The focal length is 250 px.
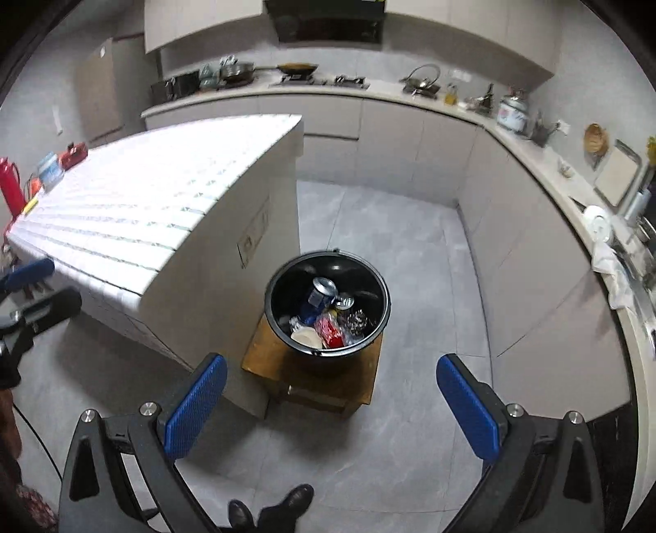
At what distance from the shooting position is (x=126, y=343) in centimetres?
105.3

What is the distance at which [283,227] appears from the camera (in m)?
0.799

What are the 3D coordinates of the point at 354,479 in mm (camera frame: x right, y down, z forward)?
(95, 773, 772)

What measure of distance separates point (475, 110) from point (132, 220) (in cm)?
219.8

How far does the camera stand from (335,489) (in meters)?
0.743

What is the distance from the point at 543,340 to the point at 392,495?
83.9 centimetres

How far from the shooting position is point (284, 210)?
766mm

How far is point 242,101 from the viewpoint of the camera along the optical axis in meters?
1.479

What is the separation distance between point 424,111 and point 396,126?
23.4 cm

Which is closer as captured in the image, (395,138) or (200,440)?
(200,440)

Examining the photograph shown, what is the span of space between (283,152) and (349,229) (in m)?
1.068

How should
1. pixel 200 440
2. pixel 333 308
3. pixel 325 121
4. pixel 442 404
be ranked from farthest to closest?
pixel 325 121 > pixel 442 404 > pixel 200 440 > pixel 333 308

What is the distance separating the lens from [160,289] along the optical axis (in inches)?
10.48

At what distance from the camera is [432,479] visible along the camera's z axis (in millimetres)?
752

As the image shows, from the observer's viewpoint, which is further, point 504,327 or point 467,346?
point 467,346

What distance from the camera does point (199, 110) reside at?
154.9 cm

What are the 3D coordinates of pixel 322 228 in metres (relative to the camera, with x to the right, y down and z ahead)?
(-0.054, -0.354, 1.627)

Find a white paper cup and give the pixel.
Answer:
(306, 338)
